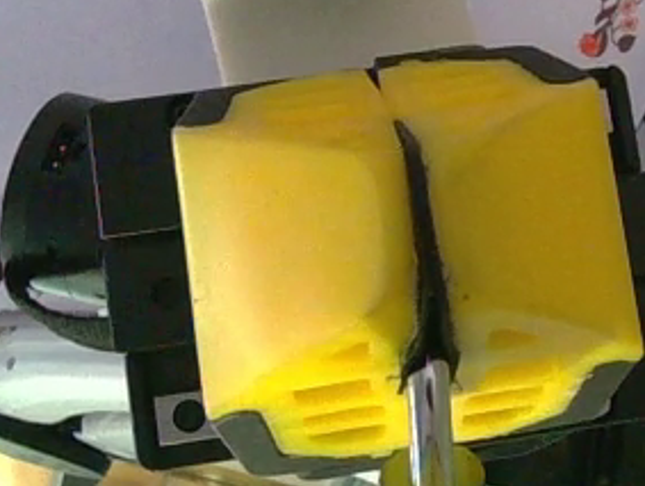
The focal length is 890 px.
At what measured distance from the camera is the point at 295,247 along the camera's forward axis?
0.087m

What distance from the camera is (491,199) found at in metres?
0.083

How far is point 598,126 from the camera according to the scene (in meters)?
0.097

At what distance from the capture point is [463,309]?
0.079 metres

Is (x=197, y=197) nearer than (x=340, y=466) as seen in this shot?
Yes

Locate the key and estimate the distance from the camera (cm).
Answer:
[422, 407], 8.6 cm

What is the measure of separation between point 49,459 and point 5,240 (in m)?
0.282

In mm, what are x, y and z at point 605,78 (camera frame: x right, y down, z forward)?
(55, -32, 166)

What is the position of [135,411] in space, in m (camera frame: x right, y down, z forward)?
(-0.033, 0.030, 0.167)

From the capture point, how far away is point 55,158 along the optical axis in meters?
0.242

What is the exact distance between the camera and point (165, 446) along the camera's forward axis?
167 mm

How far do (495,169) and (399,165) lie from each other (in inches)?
0.40

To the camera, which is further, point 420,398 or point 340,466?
point 340,466

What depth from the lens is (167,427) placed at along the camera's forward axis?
166 millimetres

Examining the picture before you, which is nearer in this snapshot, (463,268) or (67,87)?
(463,268)

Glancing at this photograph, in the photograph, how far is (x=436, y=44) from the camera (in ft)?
0.540

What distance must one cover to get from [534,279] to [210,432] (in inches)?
3.74
